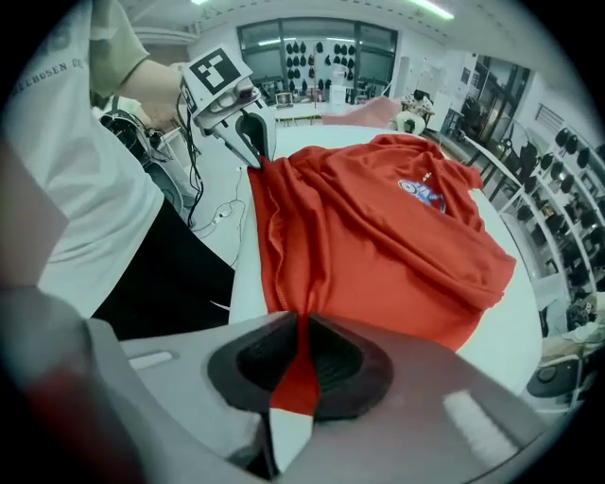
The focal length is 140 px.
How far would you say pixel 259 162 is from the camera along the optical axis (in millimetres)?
200

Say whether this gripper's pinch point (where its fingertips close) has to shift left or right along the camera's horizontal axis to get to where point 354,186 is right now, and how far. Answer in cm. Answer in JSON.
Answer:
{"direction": "right", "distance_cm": 8.5}

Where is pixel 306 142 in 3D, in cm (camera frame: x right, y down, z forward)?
(1.4, -27.6, 34.5)

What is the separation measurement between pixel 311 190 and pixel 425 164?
0.830 ft

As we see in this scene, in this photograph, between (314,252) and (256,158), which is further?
(256,158)

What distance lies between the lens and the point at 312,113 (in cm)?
96.7

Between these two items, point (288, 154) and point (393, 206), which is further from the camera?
point (288, 154)

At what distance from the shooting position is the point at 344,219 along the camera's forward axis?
0.179m

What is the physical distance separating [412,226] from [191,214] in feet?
6.172

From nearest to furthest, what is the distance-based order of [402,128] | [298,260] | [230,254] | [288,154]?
[298,260]
[288,154]
[230,254]
[402,128]

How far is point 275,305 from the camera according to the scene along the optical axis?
5.39 inches

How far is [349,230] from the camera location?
17.2 centimetres

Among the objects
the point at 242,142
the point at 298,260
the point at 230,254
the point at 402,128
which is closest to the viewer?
the point at 298,260

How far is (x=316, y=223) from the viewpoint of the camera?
0.545 ft

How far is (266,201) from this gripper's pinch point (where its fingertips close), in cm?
15.0

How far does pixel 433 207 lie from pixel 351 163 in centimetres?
15.8

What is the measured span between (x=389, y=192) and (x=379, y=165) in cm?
9.1

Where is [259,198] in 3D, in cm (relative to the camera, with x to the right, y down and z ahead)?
(-6.1, -6.5, 19.8)

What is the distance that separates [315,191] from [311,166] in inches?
2.40

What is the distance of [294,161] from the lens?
0.242m

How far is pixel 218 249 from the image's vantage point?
1.203 meters

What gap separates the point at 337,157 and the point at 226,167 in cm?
222.9

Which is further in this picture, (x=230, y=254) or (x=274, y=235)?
(x=230, y=254)

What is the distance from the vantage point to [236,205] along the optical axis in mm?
1440

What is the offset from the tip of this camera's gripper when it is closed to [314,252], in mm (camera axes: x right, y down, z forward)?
(21, -42, 50)

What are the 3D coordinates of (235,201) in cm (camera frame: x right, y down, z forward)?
(-72.6, -45.5, 146.9)
